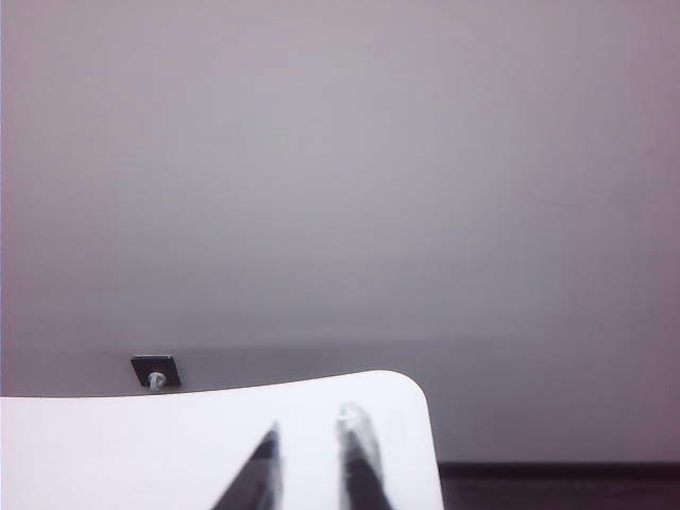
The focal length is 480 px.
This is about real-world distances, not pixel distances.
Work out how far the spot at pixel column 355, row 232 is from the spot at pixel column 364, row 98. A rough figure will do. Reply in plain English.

As the crow flies, the spot at pixel column 355, row 232 to the spot at pixel column 364, row 98 is 22 cm.

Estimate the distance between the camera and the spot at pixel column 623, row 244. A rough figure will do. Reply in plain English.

The spot at pixel column 623, row 244 appears at a camera distance of 81 cm.

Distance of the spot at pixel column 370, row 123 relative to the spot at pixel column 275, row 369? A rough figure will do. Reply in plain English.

The spot at pixel column 275, row 369 and the spot at pixel column 370, row 123 sit about 55 cm from each other.

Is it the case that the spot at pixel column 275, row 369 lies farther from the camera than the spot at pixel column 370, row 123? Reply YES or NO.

YES.

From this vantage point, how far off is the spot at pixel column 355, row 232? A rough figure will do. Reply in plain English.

The spot at pixel column 355, row 232 sits 82 cm from the camera.

